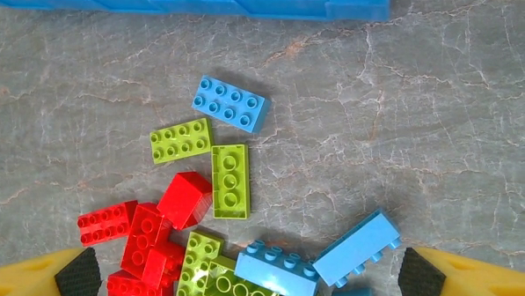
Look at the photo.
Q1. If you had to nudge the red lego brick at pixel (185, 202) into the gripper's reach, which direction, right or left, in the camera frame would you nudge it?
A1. Right

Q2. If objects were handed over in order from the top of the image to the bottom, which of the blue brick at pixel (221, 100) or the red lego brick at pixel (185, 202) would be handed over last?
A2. The red lego brick

